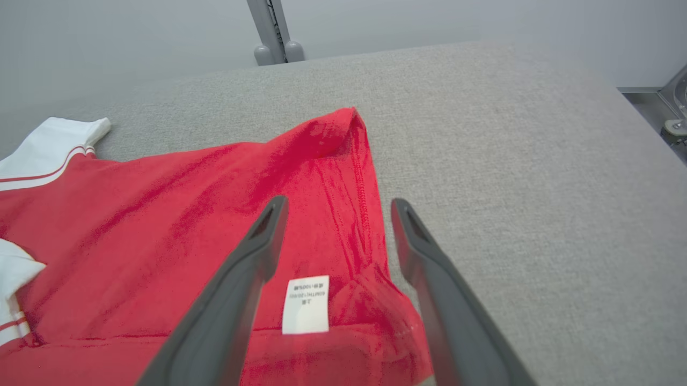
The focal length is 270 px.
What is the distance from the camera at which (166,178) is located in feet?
0.72

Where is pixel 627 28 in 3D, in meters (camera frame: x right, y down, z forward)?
(0.627, -0.355, 0.535)

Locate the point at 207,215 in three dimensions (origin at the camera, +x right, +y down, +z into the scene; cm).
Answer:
(-10.7, 2.0, 20.7)

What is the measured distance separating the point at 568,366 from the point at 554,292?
43 mm

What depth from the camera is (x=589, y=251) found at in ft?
0.58

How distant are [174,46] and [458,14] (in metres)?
0.61

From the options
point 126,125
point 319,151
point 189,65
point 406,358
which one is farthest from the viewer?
point 189,65

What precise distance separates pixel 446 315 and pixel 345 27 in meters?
0.62

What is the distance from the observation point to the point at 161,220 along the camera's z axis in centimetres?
20.7

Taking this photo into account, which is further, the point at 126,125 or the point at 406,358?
the point at 126,125

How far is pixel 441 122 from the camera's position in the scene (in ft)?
0.81

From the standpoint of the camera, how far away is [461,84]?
0.28 m

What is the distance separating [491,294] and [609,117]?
0.735 feet

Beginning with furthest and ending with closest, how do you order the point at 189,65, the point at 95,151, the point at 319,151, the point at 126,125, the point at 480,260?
1. the point at 189,65
2. the point at 126,125
3. the point at 95,151
4. the point at 319,151
5. the point at 480,260

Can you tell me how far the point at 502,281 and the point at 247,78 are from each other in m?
0.34

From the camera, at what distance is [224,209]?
0.21 metres

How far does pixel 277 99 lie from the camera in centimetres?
28.8

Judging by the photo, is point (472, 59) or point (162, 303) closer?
point (162, 303)

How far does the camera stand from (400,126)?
24.8cm

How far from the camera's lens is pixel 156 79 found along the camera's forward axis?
626 mm

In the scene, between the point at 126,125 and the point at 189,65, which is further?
the point at 189,65

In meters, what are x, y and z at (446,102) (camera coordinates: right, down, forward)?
(0.104, -0.087, 0.262)

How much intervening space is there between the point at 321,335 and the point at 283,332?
22 mm
